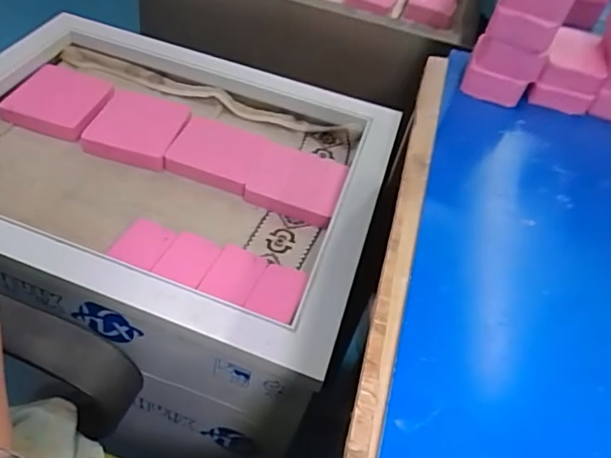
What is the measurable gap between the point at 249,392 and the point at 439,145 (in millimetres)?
265

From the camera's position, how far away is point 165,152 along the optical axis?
58.8 cm

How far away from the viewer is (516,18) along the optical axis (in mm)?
394

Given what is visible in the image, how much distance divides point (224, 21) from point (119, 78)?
21.0 centimetres

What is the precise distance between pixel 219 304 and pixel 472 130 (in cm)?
24.9

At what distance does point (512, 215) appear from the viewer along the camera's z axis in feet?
1.16

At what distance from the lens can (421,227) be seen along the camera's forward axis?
0.34m

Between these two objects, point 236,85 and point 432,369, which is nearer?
point 432,369

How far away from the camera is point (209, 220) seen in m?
0.56

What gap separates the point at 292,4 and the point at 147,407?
1.864 ft

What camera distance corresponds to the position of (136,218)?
538mm

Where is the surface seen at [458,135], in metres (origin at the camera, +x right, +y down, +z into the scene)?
(0.116, -0.072, 0.420)

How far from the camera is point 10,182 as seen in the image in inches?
21.27

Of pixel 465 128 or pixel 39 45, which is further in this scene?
pixel 39 45

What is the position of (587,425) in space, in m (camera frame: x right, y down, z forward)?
(0.128, 0.090, 0.263)

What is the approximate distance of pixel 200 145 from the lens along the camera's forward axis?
61.0 cm

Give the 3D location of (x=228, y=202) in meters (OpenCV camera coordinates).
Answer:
(-0.087, -0.031, 0.590)

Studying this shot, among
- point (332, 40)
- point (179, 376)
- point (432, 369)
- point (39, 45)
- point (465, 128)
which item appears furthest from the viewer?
point (332, 40)

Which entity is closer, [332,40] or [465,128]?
[465,128]

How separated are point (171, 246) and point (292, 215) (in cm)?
14.5

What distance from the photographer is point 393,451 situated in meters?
0.23

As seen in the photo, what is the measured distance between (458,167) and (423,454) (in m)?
0.21

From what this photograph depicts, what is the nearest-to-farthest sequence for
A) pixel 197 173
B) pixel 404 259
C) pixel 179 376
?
pixel 404 259 < pixel 179 376 < pixel 197 173
